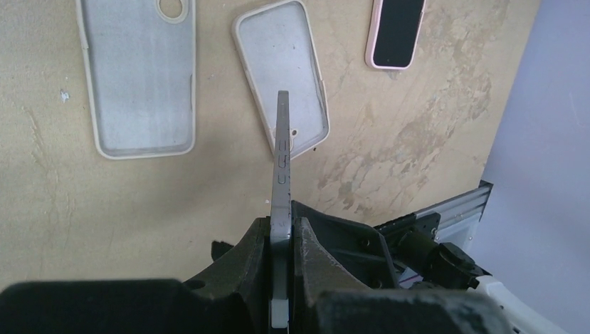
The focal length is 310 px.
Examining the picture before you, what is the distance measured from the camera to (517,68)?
1.848ft

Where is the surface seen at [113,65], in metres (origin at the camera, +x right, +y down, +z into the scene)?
(-0.133, -0.074, 0.226)

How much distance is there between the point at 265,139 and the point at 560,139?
574 millimetres

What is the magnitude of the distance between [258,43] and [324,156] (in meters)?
0.16

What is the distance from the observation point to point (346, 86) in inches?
14.07

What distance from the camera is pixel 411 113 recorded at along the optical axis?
0.44m

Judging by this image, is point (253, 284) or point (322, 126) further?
point (322, 126)

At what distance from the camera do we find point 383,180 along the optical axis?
46.4cm

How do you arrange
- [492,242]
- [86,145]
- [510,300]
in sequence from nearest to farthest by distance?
[86,145] < [510,300] < [492,242]

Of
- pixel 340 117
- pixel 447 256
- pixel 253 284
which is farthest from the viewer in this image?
pixel 447 256

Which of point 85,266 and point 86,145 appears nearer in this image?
point 86,145

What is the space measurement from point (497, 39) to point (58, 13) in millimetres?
577

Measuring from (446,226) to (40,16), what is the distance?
68.6 cm

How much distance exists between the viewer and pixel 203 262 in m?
0.34

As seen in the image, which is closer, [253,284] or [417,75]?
[253,284]

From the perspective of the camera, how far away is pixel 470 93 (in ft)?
1.67

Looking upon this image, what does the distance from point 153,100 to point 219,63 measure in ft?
0.21

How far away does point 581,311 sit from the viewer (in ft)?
1.86

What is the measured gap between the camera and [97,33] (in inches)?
8.46

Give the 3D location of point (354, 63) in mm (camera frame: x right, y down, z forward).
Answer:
(69, -119, 352)

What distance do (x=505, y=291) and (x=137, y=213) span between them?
1.551ft

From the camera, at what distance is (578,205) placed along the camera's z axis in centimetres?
54.8

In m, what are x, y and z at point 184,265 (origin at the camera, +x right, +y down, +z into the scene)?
(-0.119, 0.106, 0.329)
